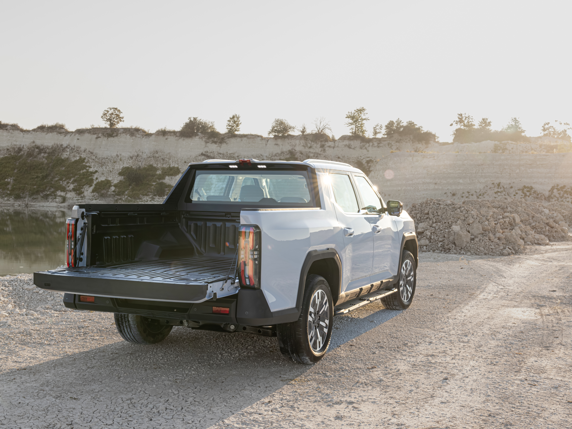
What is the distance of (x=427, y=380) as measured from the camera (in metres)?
5.36

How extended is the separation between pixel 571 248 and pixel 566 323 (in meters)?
12.8

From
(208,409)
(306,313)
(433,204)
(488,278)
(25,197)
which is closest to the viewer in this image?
(208,409)

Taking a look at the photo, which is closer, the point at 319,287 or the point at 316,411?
the point at 316,411

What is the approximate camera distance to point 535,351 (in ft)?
20.9

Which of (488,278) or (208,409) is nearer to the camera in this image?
(208,409)

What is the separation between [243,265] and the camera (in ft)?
15.7

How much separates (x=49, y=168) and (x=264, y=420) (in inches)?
2901

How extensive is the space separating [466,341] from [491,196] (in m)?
38.2

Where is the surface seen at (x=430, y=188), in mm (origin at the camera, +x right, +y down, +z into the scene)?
(11835, -2161, 45488)

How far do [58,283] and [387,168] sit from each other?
48.5 meters

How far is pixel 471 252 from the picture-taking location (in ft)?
58.5

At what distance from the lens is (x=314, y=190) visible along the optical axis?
6.19m

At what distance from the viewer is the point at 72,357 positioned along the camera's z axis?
240 inches

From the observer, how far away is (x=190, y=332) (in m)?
7.30

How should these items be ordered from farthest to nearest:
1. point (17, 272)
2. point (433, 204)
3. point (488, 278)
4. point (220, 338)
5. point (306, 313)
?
point (433, 204)
point (17, 272)
point (488, 278)
point (220, 338)
point (306, 313)

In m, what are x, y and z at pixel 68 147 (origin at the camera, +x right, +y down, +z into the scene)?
(-28.72, -8.88, 74.57)

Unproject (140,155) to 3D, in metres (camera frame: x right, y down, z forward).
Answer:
(-18.62, -7.56, 71.95)

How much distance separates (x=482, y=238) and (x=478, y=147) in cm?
6352

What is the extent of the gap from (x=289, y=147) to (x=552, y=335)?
63.2m

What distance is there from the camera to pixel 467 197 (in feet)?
143

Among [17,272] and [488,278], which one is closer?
[488,278]

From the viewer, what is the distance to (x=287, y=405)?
4712mm
